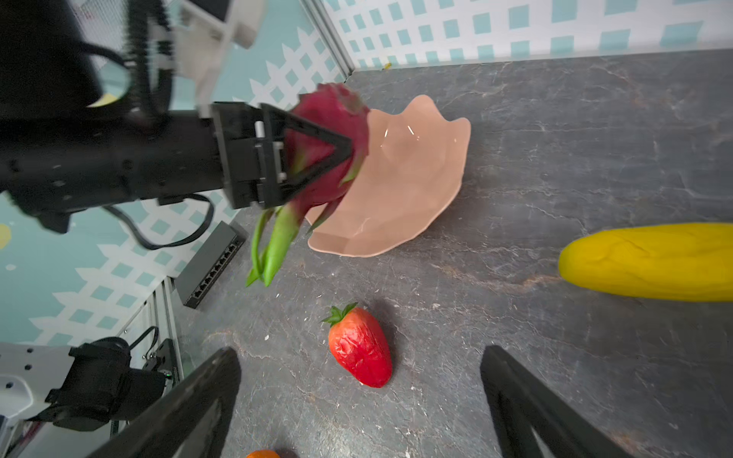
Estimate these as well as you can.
**If the dragon fruit seen at x=334, y=107 were pushed toward the left edge of the photo, would it get horizontally farther from the yellow fruit seen at x=642, y=266?**
yes

**If you crop this photo from the bottom edge upward, is the dragon fruit seen at x=334, y=107 the last of the two to be cut away, compared with the yellow fruit seen at x=642, y=266?**
yes

